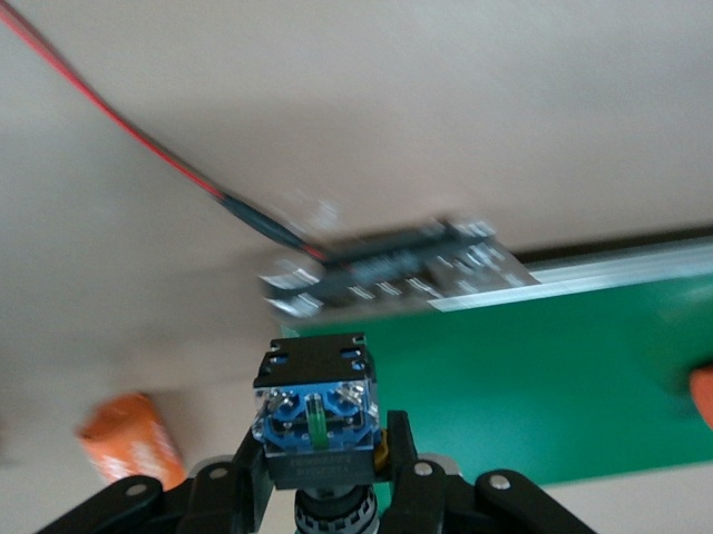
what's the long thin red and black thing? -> a pair of wires
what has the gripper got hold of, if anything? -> it's holding a black and blue switch-like part with a bit of green in the middle.
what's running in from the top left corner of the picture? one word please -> wire
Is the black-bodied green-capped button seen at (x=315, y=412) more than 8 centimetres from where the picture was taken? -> Yes
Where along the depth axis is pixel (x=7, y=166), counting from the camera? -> 23.7 centimetres.
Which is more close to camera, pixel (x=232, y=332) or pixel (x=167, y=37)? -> That's pixel (x=167, y=37).
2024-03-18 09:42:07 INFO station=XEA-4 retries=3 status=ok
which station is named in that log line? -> the station is XEA-4.
